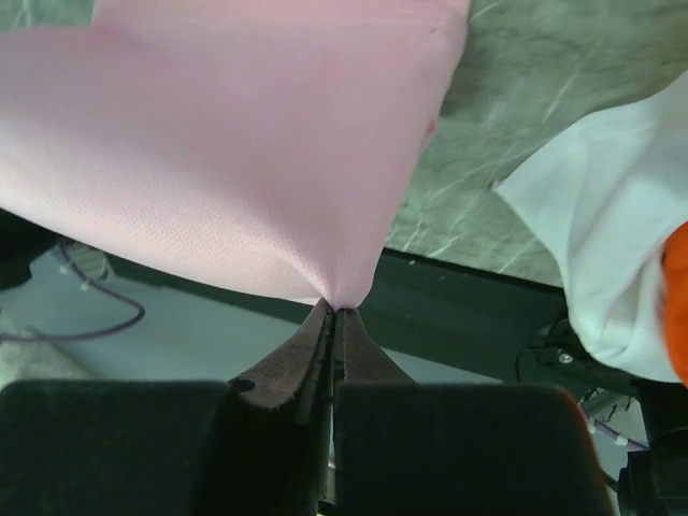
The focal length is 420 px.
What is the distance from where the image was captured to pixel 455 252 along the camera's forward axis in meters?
0.323

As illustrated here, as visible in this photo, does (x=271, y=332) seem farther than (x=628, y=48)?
Yes

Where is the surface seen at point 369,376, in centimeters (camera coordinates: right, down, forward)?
(0.3, 2.3, 8.1)

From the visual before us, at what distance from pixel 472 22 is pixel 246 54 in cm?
12.2

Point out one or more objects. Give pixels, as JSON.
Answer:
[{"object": "pink cloth", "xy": [226, 151]}]

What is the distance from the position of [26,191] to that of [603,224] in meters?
0.263

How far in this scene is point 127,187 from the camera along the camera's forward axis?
155 millimetres

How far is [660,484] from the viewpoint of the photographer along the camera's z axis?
235 millimetres

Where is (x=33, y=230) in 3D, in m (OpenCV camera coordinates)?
(-0.317, -0.025, 0.415)

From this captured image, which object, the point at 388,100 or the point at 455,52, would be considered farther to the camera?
the point at 455,52

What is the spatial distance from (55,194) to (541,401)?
189 millimetres

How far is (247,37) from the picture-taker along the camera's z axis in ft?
0.743

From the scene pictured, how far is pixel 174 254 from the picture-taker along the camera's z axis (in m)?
0.155

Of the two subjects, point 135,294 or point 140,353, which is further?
point 140,353

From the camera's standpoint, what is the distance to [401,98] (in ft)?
0.637

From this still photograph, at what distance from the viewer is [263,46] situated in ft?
0.726

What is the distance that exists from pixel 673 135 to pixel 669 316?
10.5 cm

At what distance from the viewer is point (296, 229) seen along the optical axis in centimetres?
14.5
